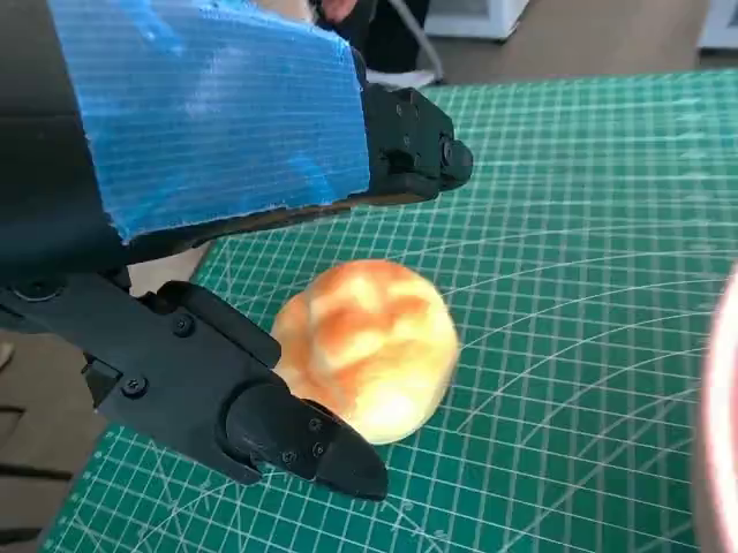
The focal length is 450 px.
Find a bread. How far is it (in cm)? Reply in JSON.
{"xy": [367, 339], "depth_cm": 16.3}
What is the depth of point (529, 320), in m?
0.199
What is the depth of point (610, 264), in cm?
20.4
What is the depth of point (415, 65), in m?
1.399
